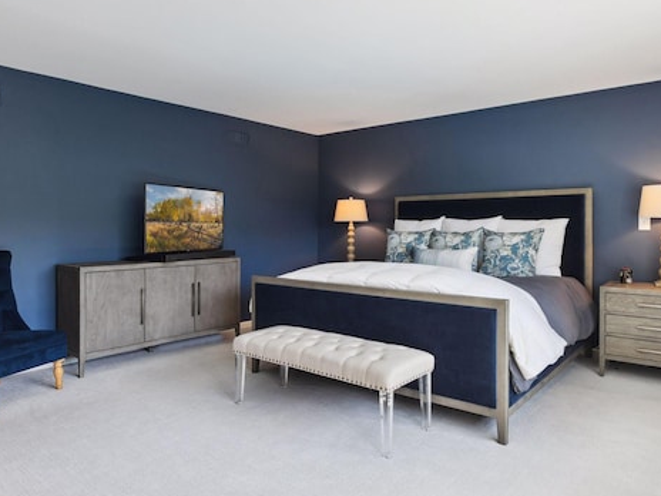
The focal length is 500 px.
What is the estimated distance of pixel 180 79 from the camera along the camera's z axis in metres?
4.02

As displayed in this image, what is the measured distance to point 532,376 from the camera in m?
2.74

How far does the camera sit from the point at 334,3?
260cm

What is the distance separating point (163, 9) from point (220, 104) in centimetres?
216

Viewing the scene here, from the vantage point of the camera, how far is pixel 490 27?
2871 millimetres

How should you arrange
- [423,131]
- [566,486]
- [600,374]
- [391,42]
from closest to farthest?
[566,486]
[391,42]
[600,374]
[423,131]

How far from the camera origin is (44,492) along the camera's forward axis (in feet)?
7.19

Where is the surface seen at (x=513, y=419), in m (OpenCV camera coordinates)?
(1.06, 0.99, 2.88)

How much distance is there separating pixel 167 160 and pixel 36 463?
304 cm

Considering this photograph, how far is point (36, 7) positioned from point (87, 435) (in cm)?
232

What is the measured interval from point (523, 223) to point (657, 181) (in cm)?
108

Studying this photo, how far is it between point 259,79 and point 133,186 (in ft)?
5.24

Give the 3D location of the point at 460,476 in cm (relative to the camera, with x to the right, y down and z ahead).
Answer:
(59, 103, 226)

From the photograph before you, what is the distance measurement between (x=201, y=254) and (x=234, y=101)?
1.48 m

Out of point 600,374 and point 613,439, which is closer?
point 613,439

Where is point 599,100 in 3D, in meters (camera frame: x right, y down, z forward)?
(2.32, -1.27, 4.17)

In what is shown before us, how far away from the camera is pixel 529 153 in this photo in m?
4.60

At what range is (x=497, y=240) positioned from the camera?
416 centimetres

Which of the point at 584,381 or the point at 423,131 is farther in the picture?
the point at 423,131

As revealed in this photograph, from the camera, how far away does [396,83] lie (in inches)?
159

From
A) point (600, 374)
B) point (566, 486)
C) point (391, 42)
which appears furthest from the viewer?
point (600, 374)

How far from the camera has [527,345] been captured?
9.05 ft
